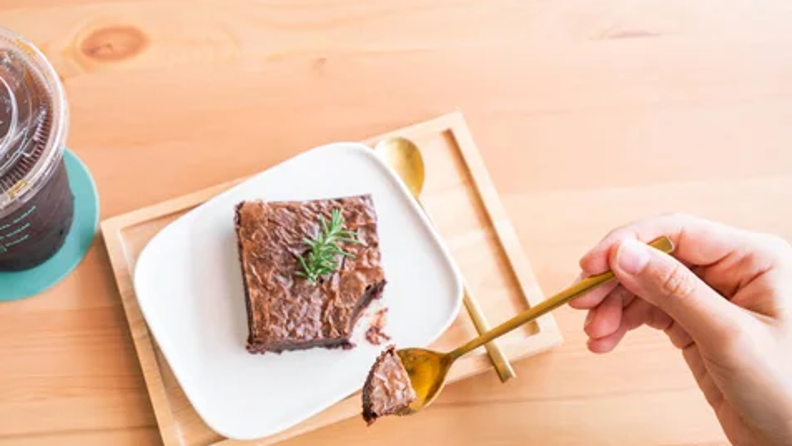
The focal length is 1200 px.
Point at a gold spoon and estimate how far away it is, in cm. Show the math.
Location: (441, 363)
Endpoints: (411, 383), (668, 240)
Apparent span = √((668 - 411)² + (383 - 240)²) = 294 px
Physical span ≈ 16.1 cm
Distance = focal length · physical span / apparent span = 1200 · 16.1 / 294 = 65.7 cm
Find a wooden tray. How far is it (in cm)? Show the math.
Location: (461, 233)
Endpoints: (142, 363), (511, 230)
Apparent span = √((511 - 142)² + (363 - 230)²) = 392 px
Physical span ≈ 23.2 cm
Distance = focal length · physical span / apparent span = 1200 · 23.2 / 392 = 71.0 cm
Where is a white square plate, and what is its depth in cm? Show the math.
Location: (220, 317)
Endpoints: (167, 356), (430, 223)
Apparent span = √((430 - 167)² + (356 - 223)²) = 295 px
Physical span ≈ 16.8 cm
Distance = focal length · physical span / apparent span = 1200 · 16.8 / 295 = 68.3 cm
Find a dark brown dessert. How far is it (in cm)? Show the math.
Location: (288, 280)
Endpoints: (283, 350), (326, 200)
Apparent span = √((326 - 283)² + (350 - 200)²) = 156 px
Physical span ≈ 8.7 cm
Distance = focal length · physical span / apparent span = 1200 · 8.7 / 156 = 66.9 cm
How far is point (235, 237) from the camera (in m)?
0.697
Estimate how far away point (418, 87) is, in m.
0.756
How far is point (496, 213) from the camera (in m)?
0.719
